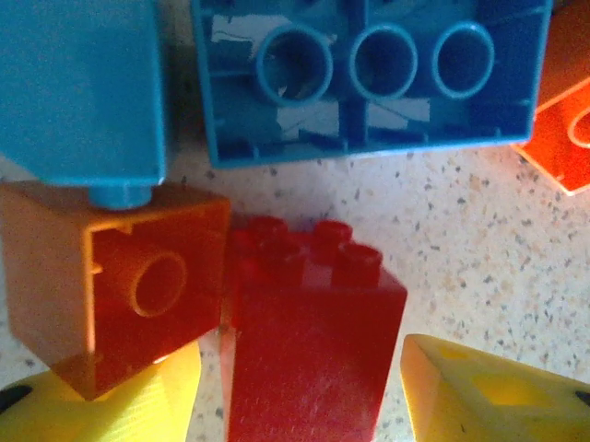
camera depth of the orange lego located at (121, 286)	2.4 in
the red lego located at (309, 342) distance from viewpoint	2.6 in
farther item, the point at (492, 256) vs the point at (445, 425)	The point at (492, 256)
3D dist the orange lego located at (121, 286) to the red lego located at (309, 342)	1.3 in
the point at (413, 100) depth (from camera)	3.2 in
